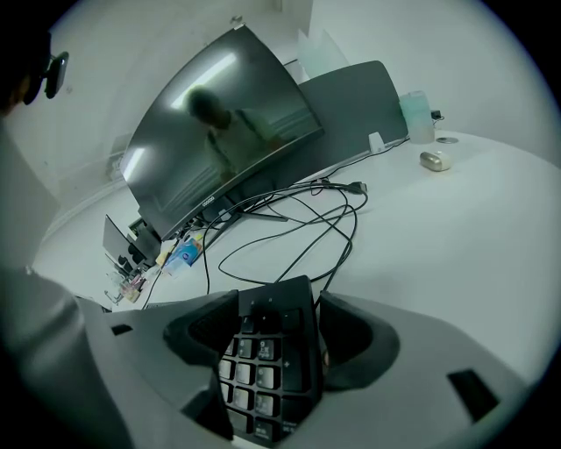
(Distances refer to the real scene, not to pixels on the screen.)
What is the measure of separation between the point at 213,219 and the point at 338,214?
0.45 meters

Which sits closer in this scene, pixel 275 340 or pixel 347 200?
pixel 275 340

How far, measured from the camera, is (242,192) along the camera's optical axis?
408mm

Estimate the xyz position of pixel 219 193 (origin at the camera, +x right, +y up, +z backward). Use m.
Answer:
(-0.142, 0.080, -0.295)

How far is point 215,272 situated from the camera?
0.25m

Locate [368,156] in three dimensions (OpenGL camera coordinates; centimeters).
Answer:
(24.9, 19.5, -29.9)

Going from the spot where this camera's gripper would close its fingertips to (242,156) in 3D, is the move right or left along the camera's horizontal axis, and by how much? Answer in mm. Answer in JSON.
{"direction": "left", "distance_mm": 69}

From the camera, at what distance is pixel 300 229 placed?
0.694 feet

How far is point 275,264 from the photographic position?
7.03 inches

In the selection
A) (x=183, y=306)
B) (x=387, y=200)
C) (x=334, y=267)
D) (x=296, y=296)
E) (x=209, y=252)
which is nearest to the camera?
(x=183, y=306)

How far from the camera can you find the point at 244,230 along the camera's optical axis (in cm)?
33.4

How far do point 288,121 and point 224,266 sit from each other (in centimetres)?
30.8

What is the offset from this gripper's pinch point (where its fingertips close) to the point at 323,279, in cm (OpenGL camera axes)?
(5.2, -0.1, -1.9)

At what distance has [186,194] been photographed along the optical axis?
0.31 metres

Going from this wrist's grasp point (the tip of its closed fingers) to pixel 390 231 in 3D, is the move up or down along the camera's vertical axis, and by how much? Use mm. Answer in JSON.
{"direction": "up", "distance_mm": 48}

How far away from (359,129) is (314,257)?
1.185ft

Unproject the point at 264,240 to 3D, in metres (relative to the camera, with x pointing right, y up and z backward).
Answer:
(-0.027, -0.026, -0.244)

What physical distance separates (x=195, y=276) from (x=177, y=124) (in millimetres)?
375

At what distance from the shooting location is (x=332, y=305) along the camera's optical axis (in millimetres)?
81

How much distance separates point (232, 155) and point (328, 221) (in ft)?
0.76

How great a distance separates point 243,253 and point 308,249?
134 millimetres

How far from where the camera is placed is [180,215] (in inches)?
13.35

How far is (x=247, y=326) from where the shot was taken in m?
0.10

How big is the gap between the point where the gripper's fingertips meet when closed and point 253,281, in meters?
0.07

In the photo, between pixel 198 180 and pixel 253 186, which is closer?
pixel 198 180

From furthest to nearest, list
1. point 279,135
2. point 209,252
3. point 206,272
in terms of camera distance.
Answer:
point 209,252, point 206,272, point 279,135
